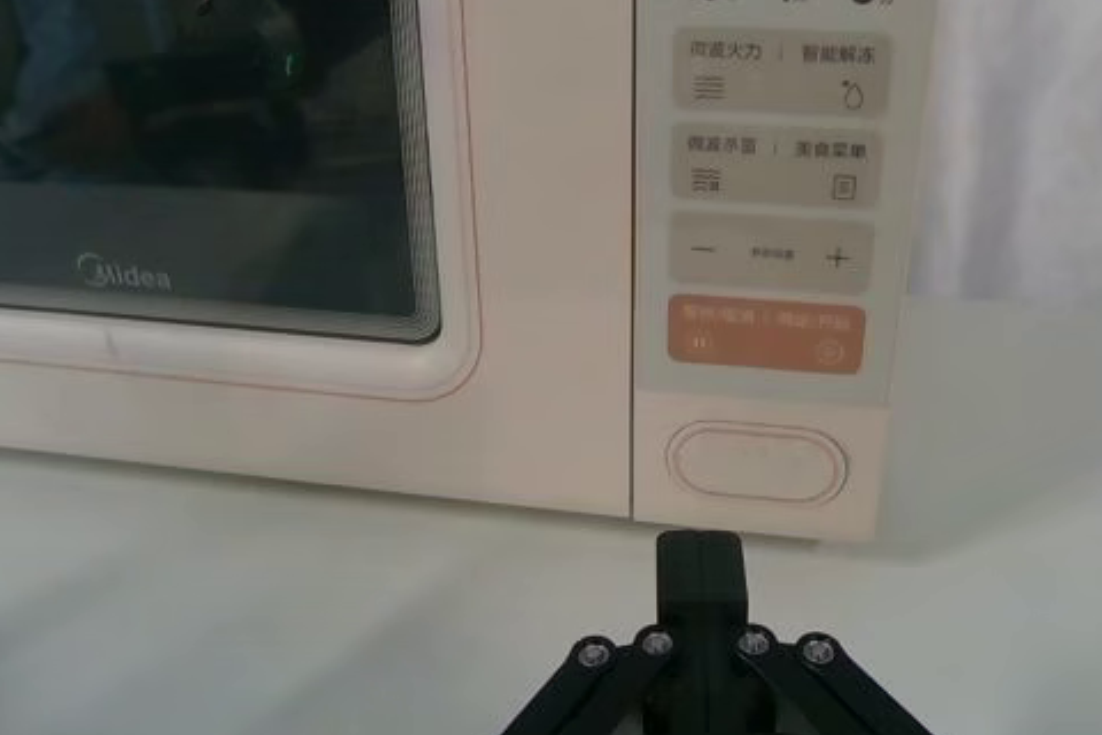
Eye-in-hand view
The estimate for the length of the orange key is 2.3 inches.
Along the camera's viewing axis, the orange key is 10.8 inches out.
